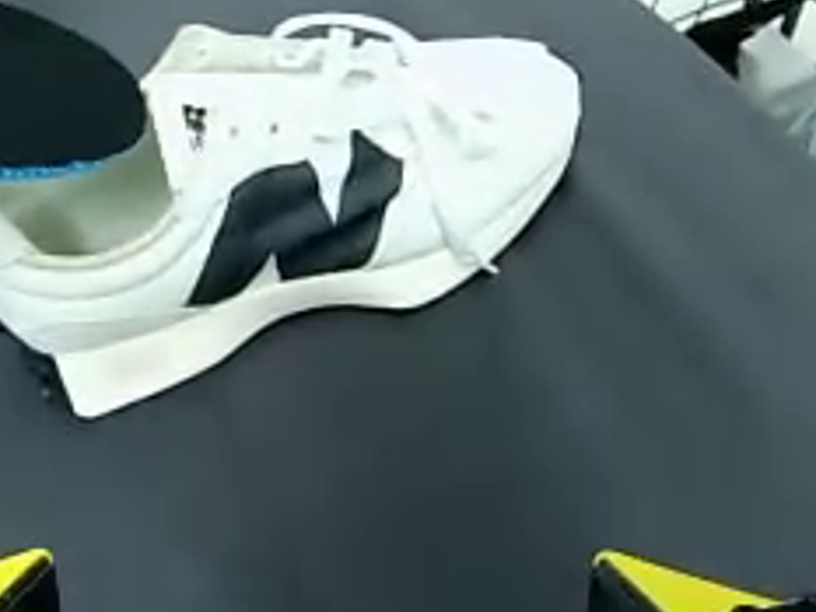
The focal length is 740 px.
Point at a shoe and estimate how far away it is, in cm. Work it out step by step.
Position in the image: (351, 162)
Edge pixels: (224, 34), (317, 305)
Size in pixels = sqrt((317 - 224)**2 + (305 - 34)**2) = 287 px
Actual size ~ 12.1 cm
Distance = focal length * actual size / size in pixels = 740 * 12.1 / 287 = 31.2 cm
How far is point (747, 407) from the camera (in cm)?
28.1
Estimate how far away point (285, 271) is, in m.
0.298
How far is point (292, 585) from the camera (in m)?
0.266
